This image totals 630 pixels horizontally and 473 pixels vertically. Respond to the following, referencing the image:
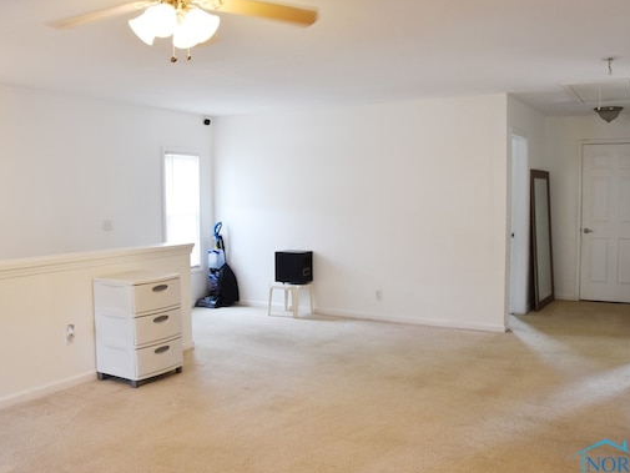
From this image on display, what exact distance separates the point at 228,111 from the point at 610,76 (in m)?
4.05

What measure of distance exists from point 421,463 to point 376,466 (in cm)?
23

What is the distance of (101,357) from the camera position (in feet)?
14.3

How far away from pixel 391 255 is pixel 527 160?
1937 mm

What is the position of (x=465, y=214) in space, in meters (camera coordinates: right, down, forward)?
(1.52, -0.23, 5.92)

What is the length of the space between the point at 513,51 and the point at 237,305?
4531 millimetres

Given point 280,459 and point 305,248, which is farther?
point 305,248

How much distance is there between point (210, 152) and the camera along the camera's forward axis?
7.42 meters

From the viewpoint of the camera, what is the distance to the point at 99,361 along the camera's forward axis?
4.38 metres

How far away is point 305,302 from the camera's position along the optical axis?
6880mm

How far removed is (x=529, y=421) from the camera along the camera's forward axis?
3.55 meters

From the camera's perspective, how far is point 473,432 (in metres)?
3.39

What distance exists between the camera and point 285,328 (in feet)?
19.7

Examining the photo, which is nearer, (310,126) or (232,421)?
(232,421)

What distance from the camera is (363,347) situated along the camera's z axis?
5249 mm

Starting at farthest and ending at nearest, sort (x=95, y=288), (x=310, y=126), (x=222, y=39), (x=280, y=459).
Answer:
(x=310, y=126), (x=95, y=288), (x=222, y=39), (x=280, y=459)

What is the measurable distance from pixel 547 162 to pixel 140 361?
578cm

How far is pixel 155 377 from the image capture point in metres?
4.35

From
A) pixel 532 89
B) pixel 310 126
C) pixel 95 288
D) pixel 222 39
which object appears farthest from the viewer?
pixel 310 126

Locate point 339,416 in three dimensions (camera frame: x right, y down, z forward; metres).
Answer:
(0.15, 1.11, 3.65)

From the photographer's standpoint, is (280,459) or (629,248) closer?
(280,459)

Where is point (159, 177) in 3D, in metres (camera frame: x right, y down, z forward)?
(-1.76, -0.66, 6.64)

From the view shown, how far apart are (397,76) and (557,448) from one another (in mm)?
3021
